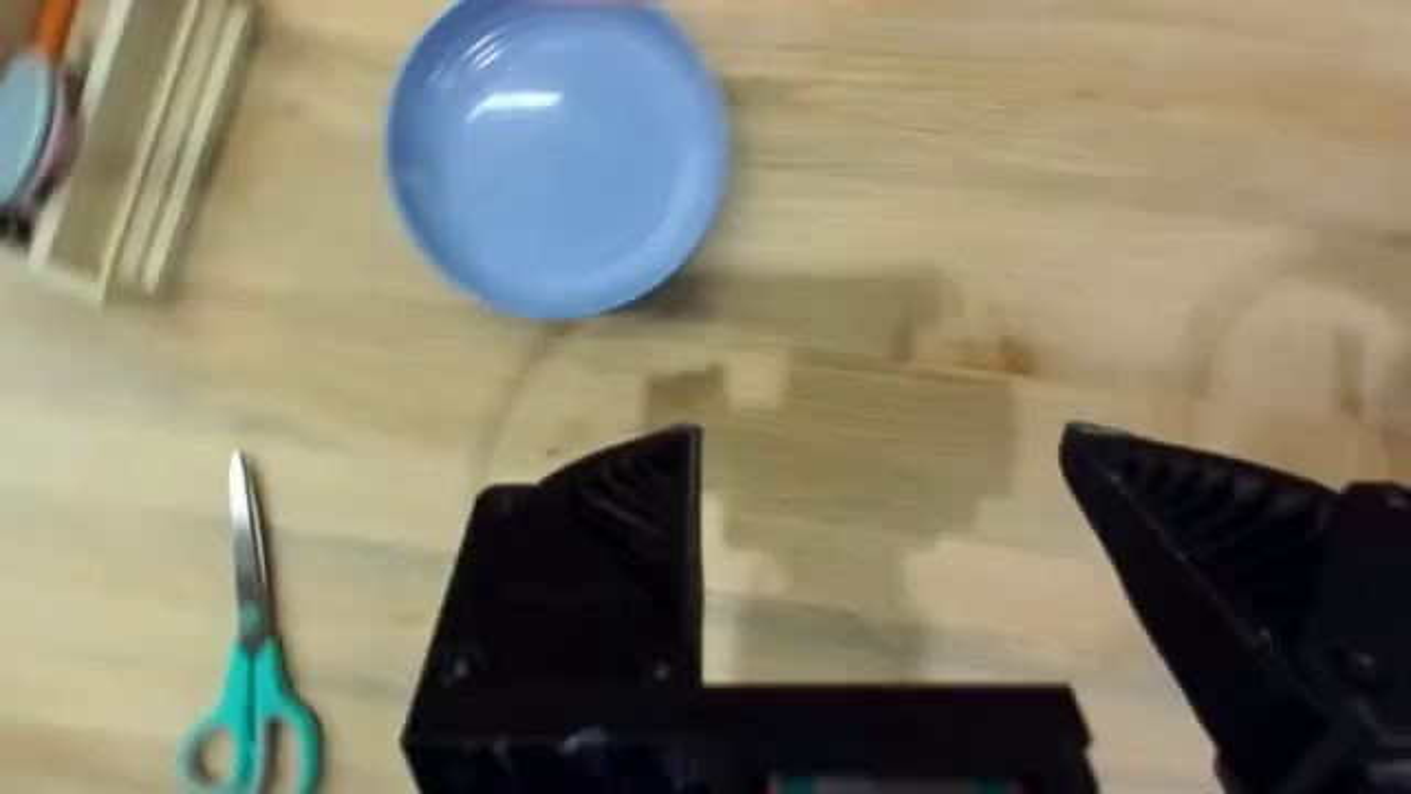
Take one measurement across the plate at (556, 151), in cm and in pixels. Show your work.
True span ≈ 17.8 cm
Opposite edges: (386, 159), (730, 159)
Span in pixels = 730 - 386 = 344 px
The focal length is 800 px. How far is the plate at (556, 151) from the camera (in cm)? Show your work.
Depth = focal length · true span / span in pixels = 800 · 17.8 / 344 = 41.4 cm
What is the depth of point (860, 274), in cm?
42.8
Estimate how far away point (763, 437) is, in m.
0.435
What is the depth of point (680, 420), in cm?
43.7
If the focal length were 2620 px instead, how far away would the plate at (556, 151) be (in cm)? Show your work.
Depth = focal length · true span / span in pixels = 2620 · 17.8 / 344 = 135.6 cm
